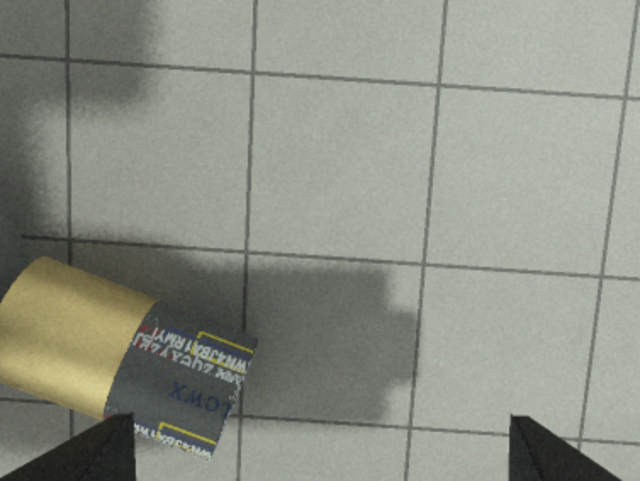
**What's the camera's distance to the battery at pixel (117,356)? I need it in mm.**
177 millimeters.

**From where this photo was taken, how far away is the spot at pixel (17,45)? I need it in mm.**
I'd estimate 190 millimeters.

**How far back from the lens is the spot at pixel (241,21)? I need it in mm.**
I'd estimate 184 millimeters.

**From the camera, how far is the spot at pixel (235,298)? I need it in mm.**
Estimated at 204 millimeters.

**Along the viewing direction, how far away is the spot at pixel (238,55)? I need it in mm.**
It's about 186 millimeters away.

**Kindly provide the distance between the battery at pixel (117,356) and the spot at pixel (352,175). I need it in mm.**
Approximately 74 millimeters.

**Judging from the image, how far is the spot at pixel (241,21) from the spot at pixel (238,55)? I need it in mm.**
Best guess: 9 millimeters.

